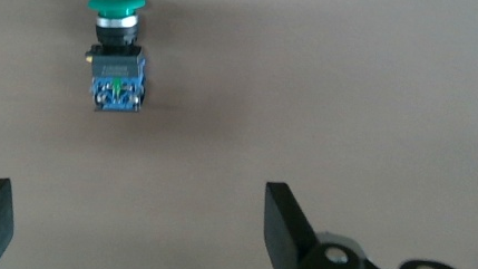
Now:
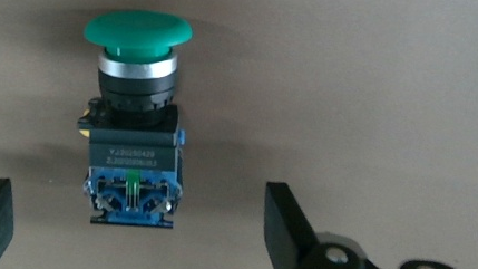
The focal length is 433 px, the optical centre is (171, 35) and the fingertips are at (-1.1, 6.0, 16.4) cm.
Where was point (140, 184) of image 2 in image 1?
[120, 86]
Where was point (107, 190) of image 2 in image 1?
[102, 91]
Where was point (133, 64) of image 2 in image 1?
[113, 19]
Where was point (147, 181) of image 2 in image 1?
[124, 84]
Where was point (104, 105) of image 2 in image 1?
[99, 46]
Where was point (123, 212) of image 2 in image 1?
[111, 104]
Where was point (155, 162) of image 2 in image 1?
[127, 73]
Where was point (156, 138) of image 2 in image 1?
[128, 60]
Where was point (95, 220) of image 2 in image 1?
[96, 109]
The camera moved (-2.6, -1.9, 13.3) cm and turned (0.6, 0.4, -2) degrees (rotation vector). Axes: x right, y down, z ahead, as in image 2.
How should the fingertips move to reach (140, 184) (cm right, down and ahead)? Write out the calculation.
Same point in image 1: (120, 86)
Lens distortion: small
With the camera's turn undone = (120, 86) rotated by (-0.6, -0.4, 2) degrees = (115, 89)
Parallax in y = 89 - 184 = -95 px
Pixels from centre = 89 - 35 = 54 px
Depth = (focal length * move down - pixels from centre * move ahead) / parallax = (433 * (-1.9) - 54 * 13.3) / (-95) = (-822.7 - 718.2) / (-95) = -1540.9 / (-95) = 16.2 cm
Right of the camera = (x - centre x) * depth / focal length = (140 - 171) * 16.2 / 433 = -1.2 cm
Down from the camera = (y - centre y) * depth / focal length = (184 - 35) * 16.2 / 433 = 5.6 cm
From the fingertips = (right, down, depth) - fingertips = (-1.2, 5.6, 16.2) - (-1.1, 6.0, 16.4) = (-0.1, -0.4, -0.2) cm
Is that point where the fingertips would close? yes
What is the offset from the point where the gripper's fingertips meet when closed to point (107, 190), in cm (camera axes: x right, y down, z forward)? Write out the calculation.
Same point in image 1: (102, 91)
Lens distortion: small
With the camera's turn undone = (102, 91) rotated by (-0.6, -0.4, 2) degrees = (97, 93)
Parallax in y = 93 - 190 = -97 px
Pixels from centre = 93 - 35 = 58 px
Depth = (focal length * move down - pixels from centre * move ahead) / parallax = (433 * (-1.9) - 58 * 13.3) / (-97) = (-822.7 - 771.4) / (-97) = -1594.1 / (-97) = 16.4 cm
Right of the camera = (x - centre x) * depth / focal length = (107 - 171) * 16.4 / 433 = -2.4 cm
Down from the camera = (y - centre y) * depth / focal length = (190 - 35) * 16.4 / 433 = 5.9 cm
From the fingertips = (right, down, depth) - fingertips = (-2.4, 5.9, 16.4) - (-1.1, 6.0, 16.4) = (-1.3, -0.1, 0.0) cm
Is that point where the fingertips would close? yes
